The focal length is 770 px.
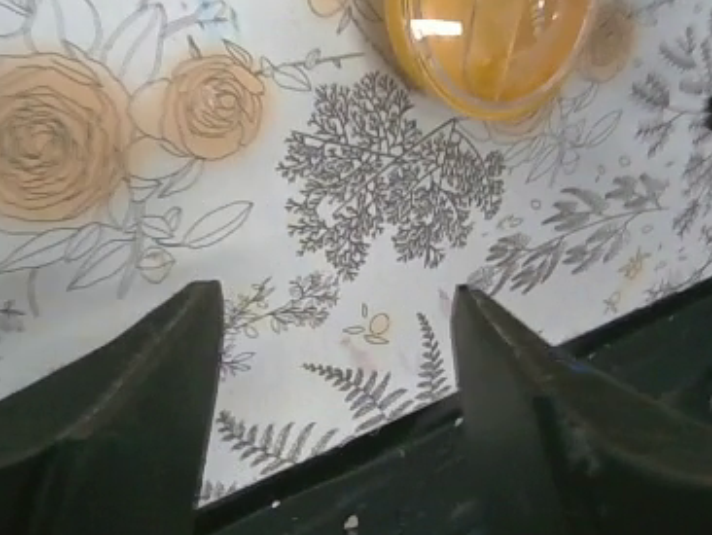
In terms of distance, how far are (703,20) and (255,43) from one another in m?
0.191

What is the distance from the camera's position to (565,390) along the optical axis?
9.4 centimetres

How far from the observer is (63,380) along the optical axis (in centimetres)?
9.7

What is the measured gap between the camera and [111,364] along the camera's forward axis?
10.2cm

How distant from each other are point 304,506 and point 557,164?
143 mm

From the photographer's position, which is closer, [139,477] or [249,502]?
[139,477]

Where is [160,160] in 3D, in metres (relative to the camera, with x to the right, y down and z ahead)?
(-0.047, -0.026, 0.183)

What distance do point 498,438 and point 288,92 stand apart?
4.83 inches

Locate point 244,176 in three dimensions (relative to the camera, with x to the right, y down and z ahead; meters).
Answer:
(-0.029, -0.024, 0.197)

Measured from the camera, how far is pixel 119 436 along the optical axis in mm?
84

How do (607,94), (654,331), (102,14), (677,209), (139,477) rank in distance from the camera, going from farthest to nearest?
1. (654,331)
2. (677,209)
3. (607,94)
4. (102,14)
5. (139,477)

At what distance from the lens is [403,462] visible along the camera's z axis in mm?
275

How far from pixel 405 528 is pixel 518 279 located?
10.0 cm

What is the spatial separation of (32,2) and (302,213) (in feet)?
0.286

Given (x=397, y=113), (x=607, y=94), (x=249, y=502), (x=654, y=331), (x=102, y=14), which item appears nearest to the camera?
(x=102, y=14)

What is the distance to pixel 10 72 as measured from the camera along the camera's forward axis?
0.157m

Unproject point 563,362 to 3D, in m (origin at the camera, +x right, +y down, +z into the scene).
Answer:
(0.028, 0.013, 0.104)

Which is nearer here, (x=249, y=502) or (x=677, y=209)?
(x=249, y=502)

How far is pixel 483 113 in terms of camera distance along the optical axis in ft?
0.701

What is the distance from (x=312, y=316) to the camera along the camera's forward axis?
0.737 ft

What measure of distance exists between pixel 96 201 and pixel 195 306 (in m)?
0.063

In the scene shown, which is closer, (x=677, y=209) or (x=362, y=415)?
(x=362, y=415)

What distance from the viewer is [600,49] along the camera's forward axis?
0.258m
